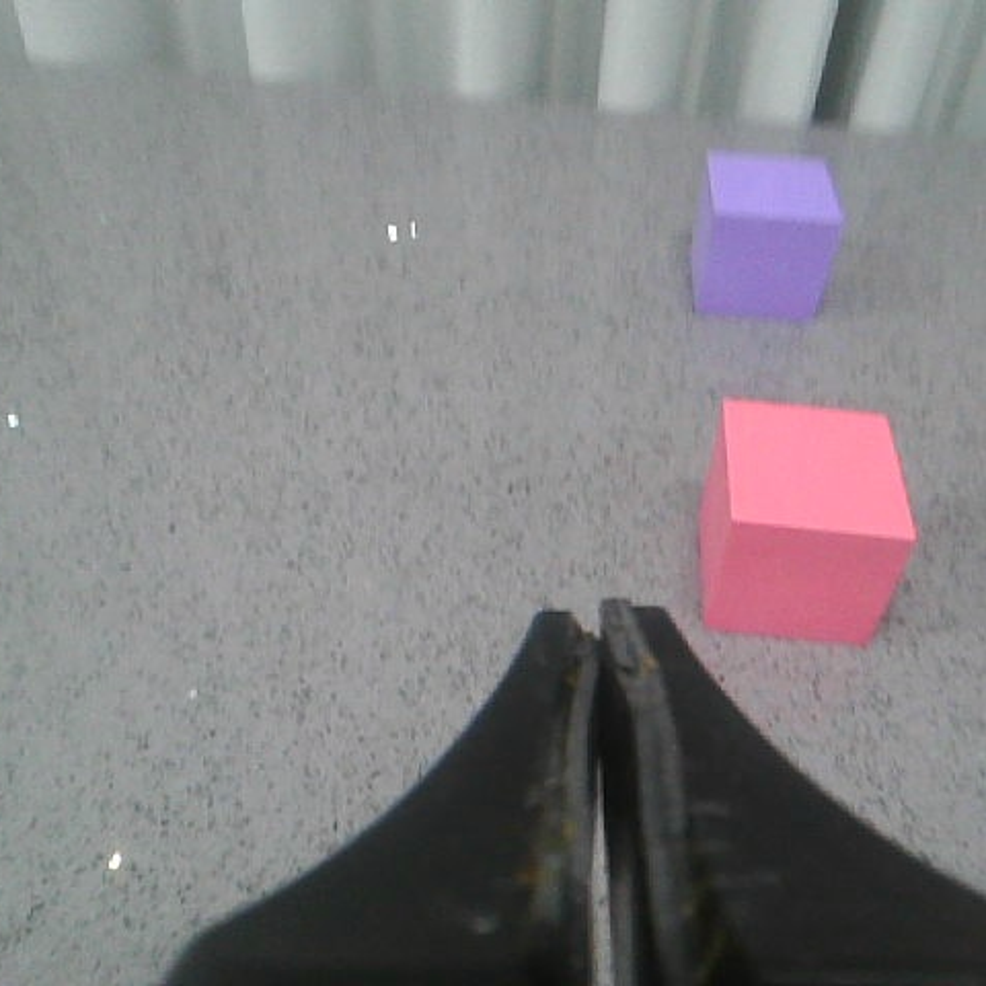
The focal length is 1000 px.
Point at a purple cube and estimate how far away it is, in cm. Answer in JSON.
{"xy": [769, 233], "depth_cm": 47.2}
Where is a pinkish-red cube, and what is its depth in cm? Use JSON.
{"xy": [808, 516], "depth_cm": 32.4}
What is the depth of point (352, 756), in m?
0.32
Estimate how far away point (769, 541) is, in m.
0.33
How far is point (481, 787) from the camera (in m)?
0.08
